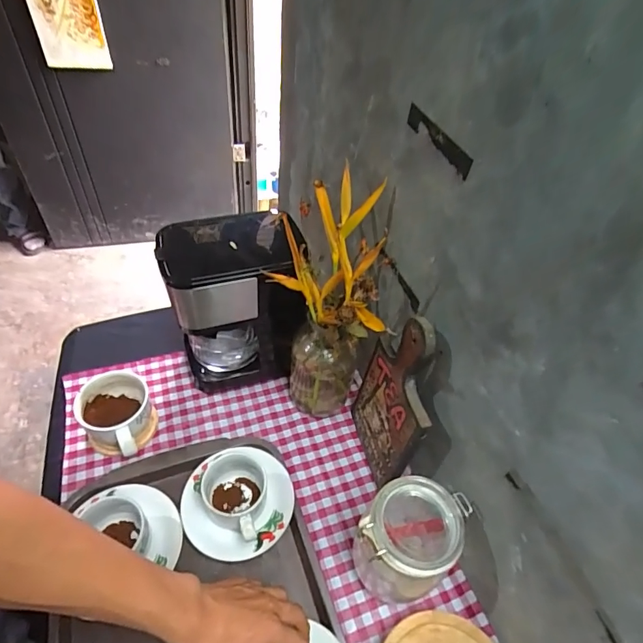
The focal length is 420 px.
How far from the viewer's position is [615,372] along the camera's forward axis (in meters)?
0.29

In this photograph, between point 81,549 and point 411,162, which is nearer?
point 81,549

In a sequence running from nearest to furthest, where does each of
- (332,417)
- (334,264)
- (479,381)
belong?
(479,381), (334,264), (332,417)

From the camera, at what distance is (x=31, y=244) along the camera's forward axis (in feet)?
5.53

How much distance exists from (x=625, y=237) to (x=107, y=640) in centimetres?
62.8

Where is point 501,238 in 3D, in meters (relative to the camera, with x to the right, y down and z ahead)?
(0.157, -0.073, 0.371)

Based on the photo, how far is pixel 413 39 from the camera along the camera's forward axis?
0.45 m

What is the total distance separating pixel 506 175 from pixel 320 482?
471 mm

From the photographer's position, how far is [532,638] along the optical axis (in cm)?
42.7

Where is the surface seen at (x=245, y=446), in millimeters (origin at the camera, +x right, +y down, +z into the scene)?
(-112, 184, 623)

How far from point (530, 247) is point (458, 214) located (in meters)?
0.09

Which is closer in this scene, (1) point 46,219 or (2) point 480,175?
(2) point 480,175

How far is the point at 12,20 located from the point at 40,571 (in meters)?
1.31

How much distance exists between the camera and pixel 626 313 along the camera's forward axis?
28.0 centimetres

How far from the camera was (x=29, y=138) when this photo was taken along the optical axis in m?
1.34

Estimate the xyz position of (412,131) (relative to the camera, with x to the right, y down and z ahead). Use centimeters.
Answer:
(10.0, -20.8, 46.4)

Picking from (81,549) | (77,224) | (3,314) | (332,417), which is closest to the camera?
(81,549)

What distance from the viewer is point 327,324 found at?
55.8cm

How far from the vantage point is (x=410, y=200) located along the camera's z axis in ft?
1.63

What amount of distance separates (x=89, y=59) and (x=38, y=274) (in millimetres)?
842

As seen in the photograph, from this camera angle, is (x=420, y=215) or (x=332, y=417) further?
(x=332, y=417)

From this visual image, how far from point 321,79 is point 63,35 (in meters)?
0.94

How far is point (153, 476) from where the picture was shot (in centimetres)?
58.8
